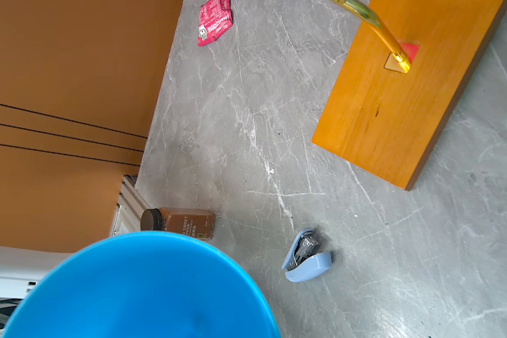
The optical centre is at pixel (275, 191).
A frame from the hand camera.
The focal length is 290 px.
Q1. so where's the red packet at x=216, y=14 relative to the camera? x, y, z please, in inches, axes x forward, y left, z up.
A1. (20.0, 3.6, 11.2)

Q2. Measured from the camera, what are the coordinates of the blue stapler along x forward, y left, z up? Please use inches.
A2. (12.9, -1.6, -3.1)

